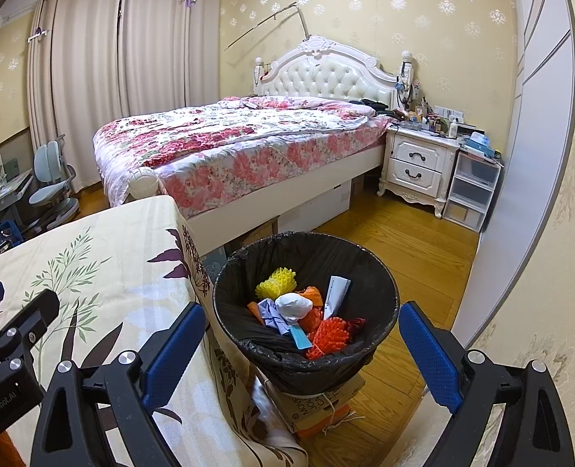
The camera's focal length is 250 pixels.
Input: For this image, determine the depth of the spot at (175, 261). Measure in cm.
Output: 31.2 centimeters.
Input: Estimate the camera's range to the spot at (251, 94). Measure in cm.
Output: 288.9 centimeters.
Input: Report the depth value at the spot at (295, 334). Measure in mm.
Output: 380 millimeters.
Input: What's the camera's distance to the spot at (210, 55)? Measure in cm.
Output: 261.4 centimeters.
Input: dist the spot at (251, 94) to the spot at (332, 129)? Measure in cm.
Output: 219.0 centimeters.
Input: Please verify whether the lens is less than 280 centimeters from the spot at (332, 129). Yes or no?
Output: Yes.
